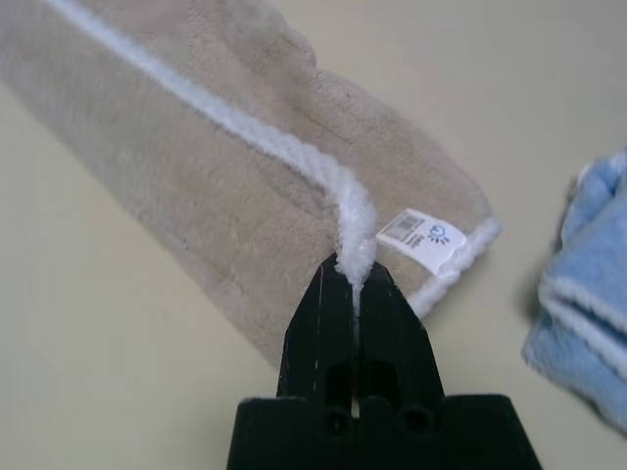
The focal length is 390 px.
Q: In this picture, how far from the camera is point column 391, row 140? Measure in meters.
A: Roughly 0.195 m from the viewpoint.
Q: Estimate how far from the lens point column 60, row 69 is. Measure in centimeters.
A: 17.9 cm or so.
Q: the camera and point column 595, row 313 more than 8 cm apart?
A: yes
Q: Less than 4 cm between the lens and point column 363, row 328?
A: no
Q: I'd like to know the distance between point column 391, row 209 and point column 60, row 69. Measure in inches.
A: 6.6 in
